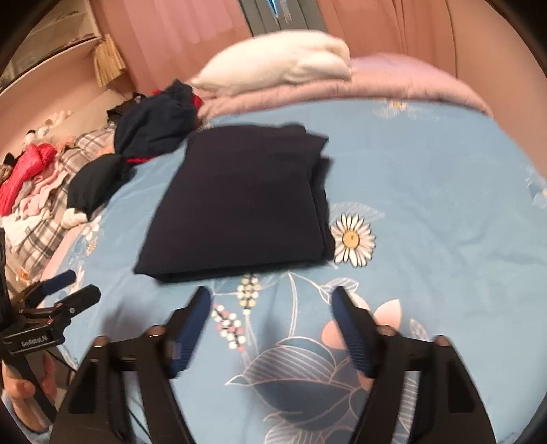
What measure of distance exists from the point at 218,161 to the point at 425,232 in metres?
0.29

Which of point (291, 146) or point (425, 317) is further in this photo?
point (291, 146)

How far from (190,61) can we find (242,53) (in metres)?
0.80

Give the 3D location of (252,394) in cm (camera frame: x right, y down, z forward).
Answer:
(-1.8, 13.8, 14.2)

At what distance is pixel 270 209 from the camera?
0.22 m

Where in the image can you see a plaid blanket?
(50,231)

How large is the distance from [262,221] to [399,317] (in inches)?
6.48

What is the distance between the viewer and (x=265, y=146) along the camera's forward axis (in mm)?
289

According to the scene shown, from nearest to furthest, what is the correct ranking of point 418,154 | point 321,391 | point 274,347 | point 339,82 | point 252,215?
point 321,391
point 274,347
point 252,215
point 418,154
point 339,82

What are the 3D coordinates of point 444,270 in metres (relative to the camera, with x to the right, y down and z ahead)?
(0.173, 0.037, 0.158)

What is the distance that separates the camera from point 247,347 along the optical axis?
0.567ft

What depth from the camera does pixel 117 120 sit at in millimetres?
833

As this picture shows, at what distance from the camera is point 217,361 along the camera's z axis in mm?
169

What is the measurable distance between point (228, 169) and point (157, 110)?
485mm

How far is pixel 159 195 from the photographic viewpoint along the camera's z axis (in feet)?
1.36

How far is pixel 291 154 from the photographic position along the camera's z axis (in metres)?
0.26

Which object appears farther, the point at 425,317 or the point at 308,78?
the point at 308,78

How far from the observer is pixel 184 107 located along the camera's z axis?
510 millimetres
